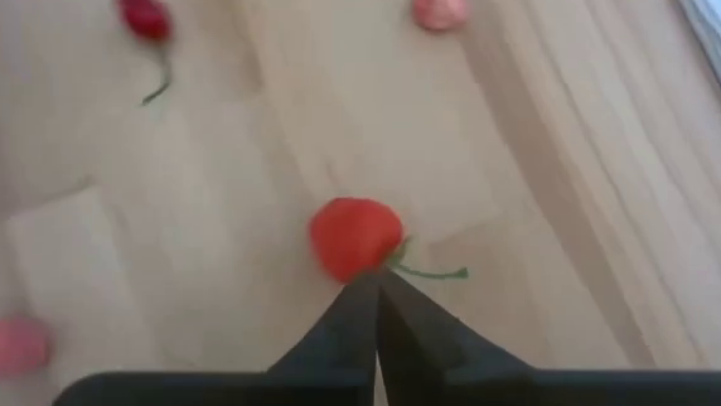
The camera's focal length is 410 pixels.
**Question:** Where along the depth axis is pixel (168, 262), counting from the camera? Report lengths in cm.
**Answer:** The estimated depth of pixel (168, 262) from the camera is 18.4 centimetres.

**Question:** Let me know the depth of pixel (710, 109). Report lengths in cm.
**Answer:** From the lens, pixel (710, 109) is about 25.7 centimetres away.

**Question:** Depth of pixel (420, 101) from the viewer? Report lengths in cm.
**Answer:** The camera sees pixel (420, 101) at a depth of 22.2 centimetres.

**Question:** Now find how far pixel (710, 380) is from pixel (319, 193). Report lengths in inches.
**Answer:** The direct distance between pixel (319, 193) and pixel (710, 380) works out to 6.9 inches.

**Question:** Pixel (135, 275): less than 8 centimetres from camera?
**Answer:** nope

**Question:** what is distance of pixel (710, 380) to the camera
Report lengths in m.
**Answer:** The camera sees pixel (710, 380) at a depth of 0.036 metres.

